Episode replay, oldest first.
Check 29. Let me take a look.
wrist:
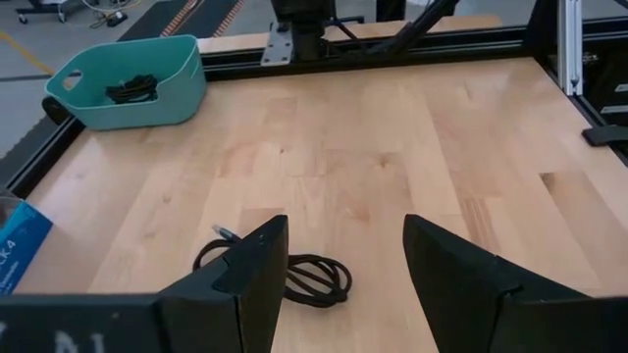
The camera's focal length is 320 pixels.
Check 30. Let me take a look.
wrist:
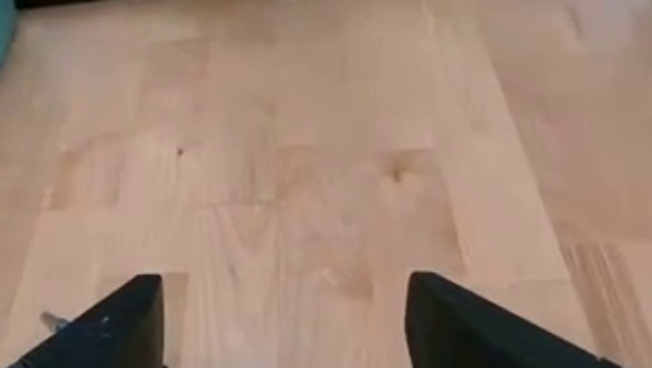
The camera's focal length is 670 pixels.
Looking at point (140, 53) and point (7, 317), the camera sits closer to point (7, 317).
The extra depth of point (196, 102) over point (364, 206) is 67 millimetres.
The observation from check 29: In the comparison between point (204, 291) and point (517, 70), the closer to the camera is point (204, 291).
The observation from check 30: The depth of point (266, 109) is 430 millimetres.
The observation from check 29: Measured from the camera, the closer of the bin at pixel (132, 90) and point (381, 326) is point (381, 326).
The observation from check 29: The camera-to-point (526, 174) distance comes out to 344 millimetres.
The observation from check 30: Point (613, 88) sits 428 millimetres from the camera.
